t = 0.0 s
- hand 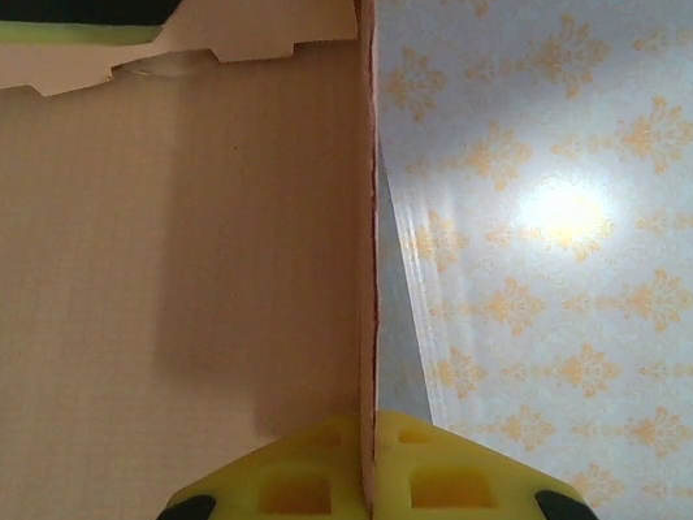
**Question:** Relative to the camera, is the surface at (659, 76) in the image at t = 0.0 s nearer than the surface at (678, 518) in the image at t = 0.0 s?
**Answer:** yep

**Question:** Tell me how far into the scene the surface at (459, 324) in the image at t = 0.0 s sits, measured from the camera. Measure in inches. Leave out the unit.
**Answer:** 19.6

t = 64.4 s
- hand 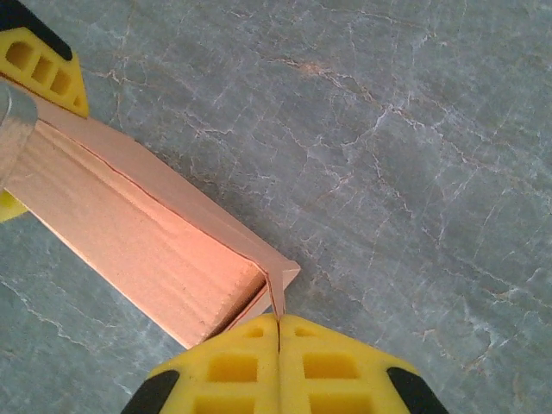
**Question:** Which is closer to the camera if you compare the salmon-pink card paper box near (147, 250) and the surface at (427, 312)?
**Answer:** salmon-pink card paper box near (147, 250)

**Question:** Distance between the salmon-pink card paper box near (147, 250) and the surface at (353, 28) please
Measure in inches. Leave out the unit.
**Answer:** 8.4

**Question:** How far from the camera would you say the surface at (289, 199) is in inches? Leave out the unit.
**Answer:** 9.0

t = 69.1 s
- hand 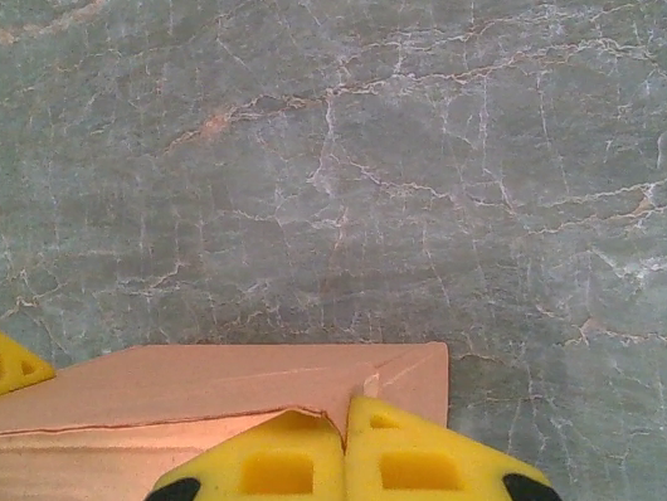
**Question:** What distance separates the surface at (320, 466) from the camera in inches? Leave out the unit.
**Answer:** 2.7

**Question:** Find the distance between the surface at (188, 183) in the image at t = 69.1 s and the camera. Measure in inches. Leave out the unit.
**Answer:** 9.9

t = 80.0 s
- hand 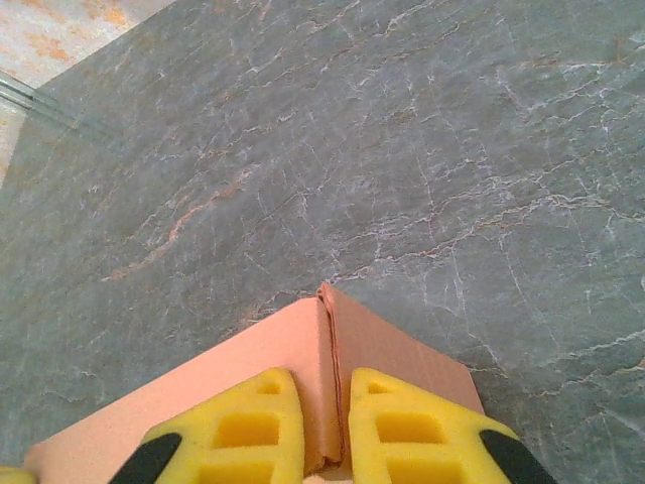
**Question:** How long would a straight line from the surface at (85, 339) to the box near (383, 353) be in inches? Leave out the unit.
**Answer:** 13.0

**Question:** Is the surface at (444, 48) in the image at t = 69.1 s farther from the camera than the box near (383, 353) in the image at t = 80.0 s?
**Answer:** yep

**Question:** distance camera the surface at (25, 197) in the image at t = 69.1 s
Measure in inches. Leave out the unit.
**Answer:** 11.2

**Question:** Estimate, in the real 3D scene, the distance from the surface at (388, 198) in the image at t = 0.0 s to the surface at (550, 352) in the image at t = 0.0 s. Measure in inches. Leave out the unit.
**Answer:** 8.5

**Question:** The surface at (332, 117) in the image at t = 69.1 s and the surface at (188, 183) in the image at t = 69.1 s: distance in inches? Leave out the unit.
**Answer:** 3.2

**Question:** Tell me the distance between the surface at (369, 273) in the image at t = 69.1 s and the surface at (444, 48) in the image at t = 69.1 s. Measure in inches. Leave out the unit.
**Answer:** 4.1

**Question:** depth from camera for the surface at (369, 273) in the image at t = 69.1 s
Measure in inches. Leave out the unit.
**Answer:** 8.6

